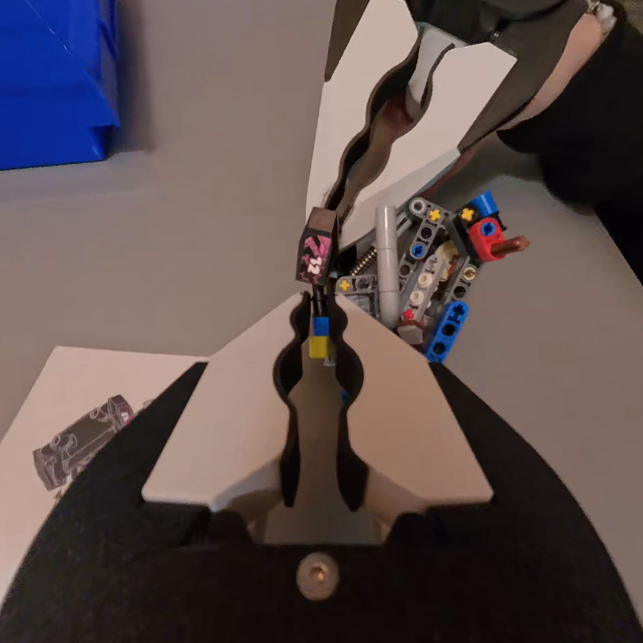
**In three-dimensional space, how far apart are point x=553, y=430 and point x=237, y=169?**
24.4 centimeters

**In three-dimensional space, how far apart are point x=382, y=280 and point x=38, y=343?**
17.3 centimeters

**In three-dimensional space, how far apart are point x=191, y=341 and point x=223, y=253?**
5.7 centimeters

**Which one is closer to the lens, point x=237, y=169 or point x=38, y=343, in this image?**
point x=38, y=343

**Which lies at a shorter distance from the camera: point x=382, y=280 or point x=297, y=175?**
point x=382, y=280

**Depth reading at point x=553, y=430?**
18.3 centimeters

